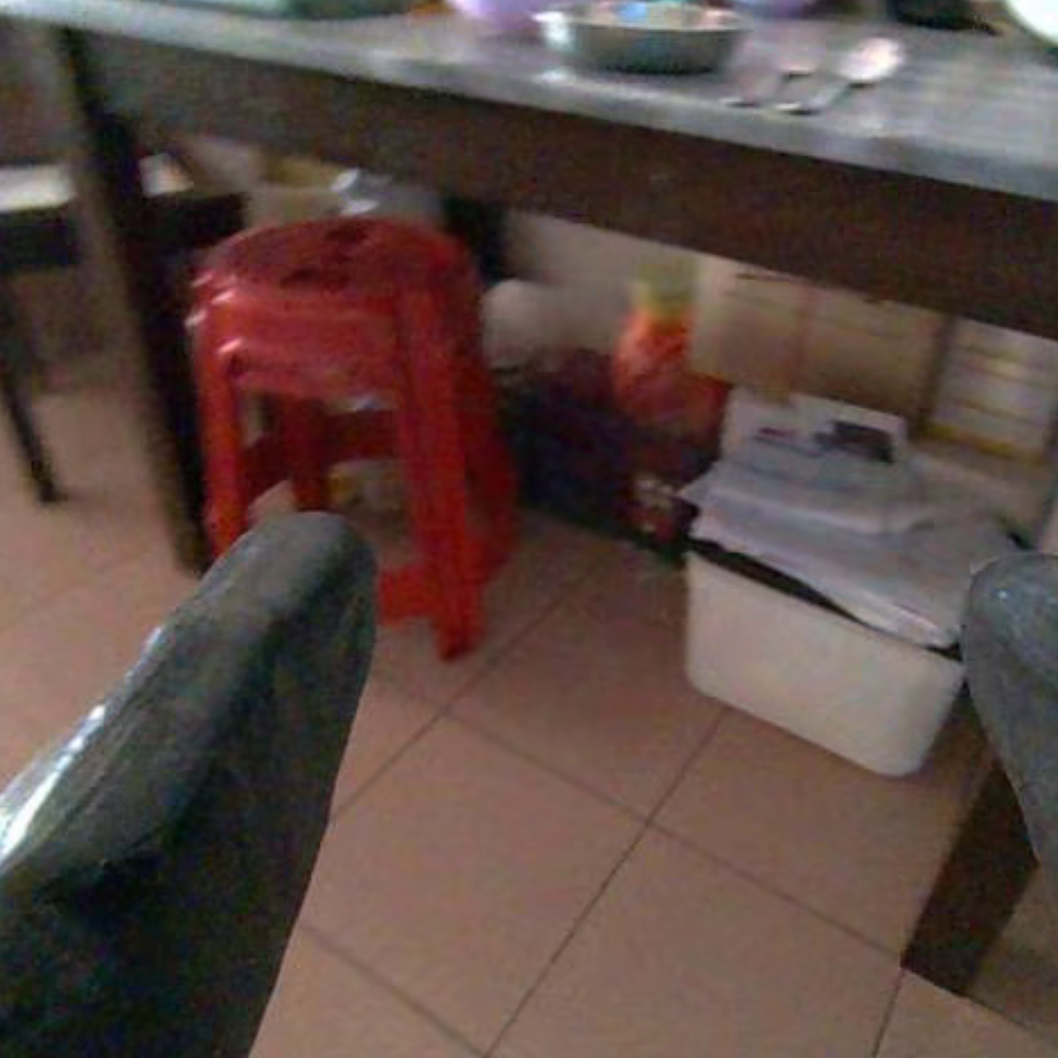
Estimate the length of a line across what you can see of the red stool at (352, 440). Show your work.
Physical size ≈ 33.4 cm
Opposite edges: (203, 456), (497, 426)
Size in the image = √((497 − 203)² + (456 − 426)²) = 296 px
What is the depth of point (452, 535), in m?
1.051
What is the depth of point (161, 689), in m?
0.066
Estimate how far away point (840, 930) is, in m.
0.876
